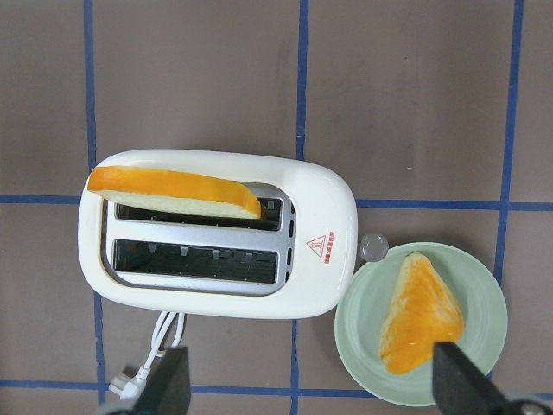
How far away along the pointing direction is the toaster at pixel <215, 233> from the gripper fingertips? 15.7 cm forward.
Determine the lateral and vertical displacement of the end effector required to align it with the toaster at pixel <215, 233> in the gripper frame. Move the gripper 6.2 cm to the left and 2.4 cm up.
